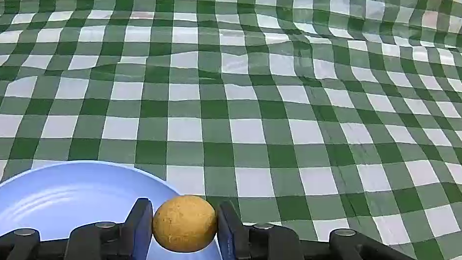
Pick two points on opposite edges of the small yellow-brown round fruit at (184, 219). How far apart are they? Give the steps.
Real size ≈ 2.2 cm
Opposite edges: (184, 195), (184, 252)
Size in the image = 252 - 195 = 57 px
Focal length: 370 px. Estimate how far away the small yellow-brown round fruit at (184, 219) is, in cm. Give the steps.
Distance = focal length * real size / size in the image = 370 * 2.2 / 57 = 14.3 cm
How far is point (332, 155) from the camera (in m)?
0.351
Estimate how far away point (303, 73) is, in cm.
45.3
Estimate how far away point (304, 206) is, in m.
0.307
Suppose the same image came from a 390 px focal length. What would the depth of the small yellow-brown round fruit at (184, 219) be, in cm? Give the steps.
Distance = focal length * real size / size in the image = 390 * 2.2 / 57 = 15.1 cm
